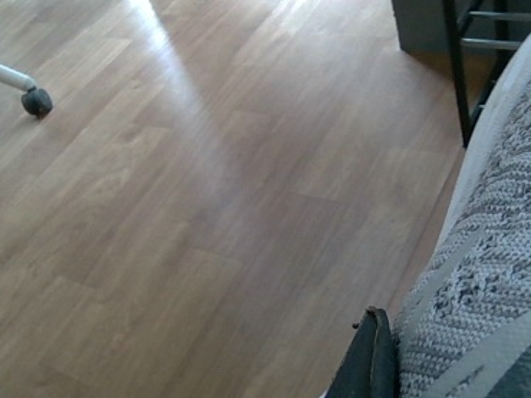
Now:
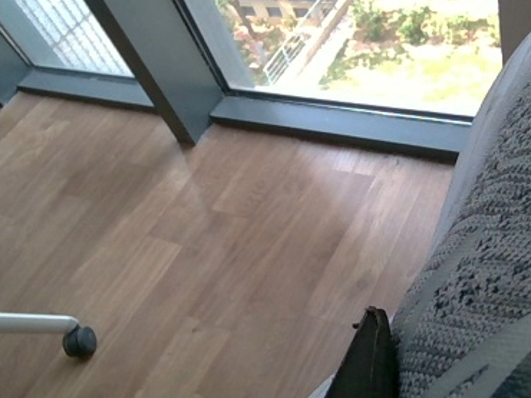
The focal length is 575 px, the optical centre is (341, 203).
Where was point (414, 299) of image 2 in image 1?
on the gripper
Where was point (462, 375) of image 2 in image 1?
on the gripper
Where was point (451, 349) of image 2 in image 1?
on the gripper
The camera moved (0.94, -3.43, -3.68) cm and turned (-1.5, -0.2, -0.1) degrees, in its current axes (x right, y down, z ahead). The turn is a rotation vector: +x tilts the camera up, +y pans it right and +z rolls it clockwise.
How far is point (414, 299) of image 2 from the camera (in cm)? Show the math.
In image 1: it moves with the camera, so can't triangulate
Depth by eye ≈ 10.1 cm
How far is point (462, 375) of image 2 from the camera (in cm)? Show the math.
In image 1: it moves with the camera, so can't triangulate
Depth by eye ≈ 7.7 cm
